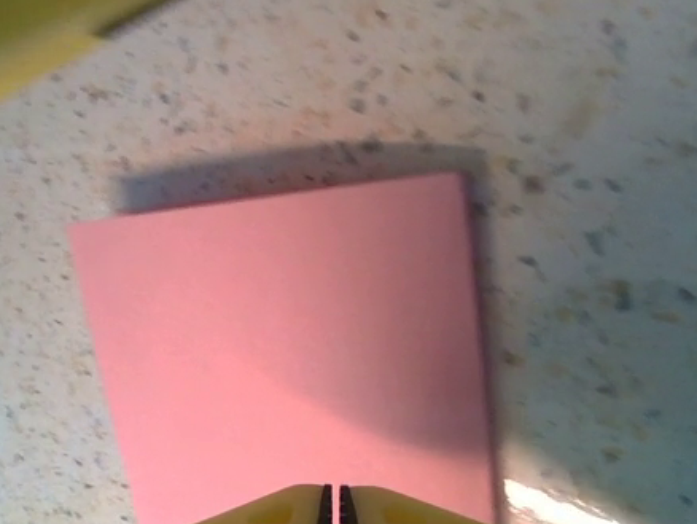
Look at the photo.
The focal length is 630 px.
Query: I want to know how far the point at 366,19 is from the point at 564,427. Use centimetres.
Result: ~7.4 cm
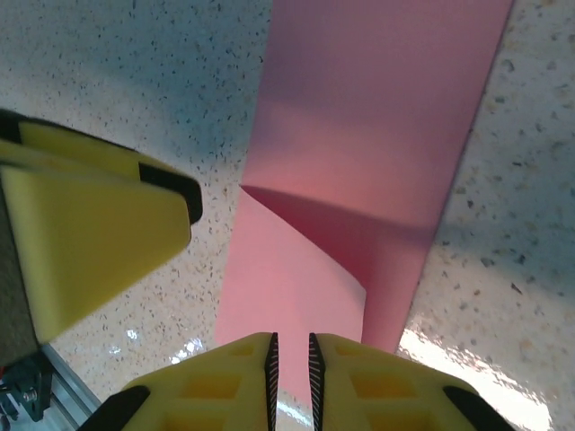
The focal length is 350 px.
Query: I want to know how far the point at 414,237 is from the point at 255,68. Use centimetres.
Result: ~10.6 cm
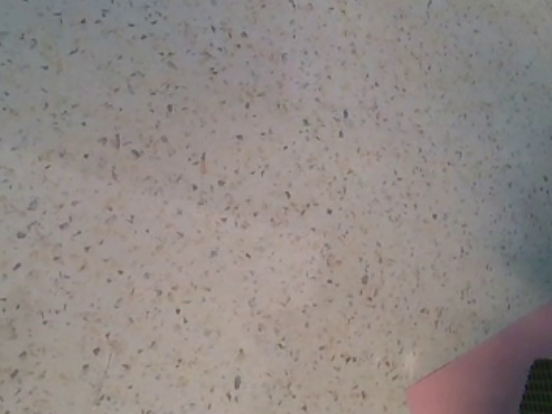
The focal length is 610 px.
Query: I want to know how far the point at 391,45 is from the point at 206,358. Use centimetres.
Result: ~19.6 cm
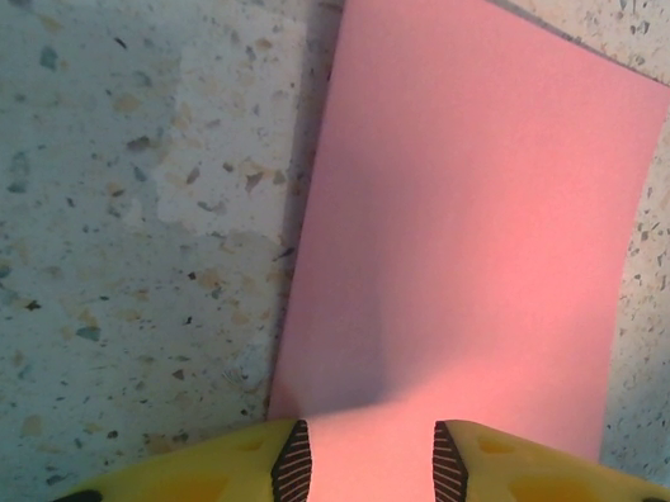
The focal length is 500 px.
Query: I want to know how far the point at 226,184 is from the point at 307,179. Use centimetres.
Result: ~1.3 cm
